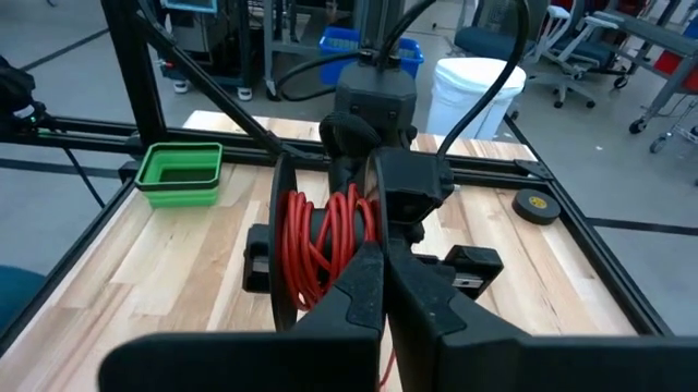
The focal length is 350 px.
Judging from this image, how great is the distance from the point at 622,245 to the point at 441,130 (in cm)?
109.4

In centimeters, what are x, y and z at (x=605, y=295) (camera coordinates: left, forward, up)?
(-36.2, 49.6, -13.9)

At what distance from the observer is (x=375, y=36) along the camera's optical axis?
0.331 m

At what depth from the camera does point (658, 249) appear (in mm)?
1792

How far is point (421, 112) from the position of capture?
2560mm

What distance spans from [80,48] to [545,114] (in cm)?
392.3

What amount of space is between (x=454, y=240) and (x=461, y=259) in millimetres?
307

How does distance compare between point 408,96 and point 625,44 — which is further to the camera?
point 625,44

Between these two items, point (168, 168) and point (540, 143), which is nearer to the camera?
point (168, 168)

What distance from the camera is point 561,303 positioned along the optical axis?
18.77 inches

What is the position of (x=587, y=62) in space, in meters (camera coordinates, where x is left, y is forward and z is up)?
(-2.088, 3.087, 1.198)

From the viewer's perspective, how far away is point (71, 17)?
3.366 metres

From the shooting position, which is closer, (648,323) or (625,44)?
(648,323)

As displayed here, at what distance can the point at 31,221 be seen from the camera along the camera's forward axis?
146.5cm

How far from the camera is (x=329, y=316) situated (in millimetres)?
62

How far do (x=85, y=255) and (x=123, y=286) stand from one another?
80 mm

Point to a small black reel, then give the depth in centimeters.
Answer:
(326,245), 11.8 centimeters

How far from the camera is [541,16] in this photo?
2495 mm
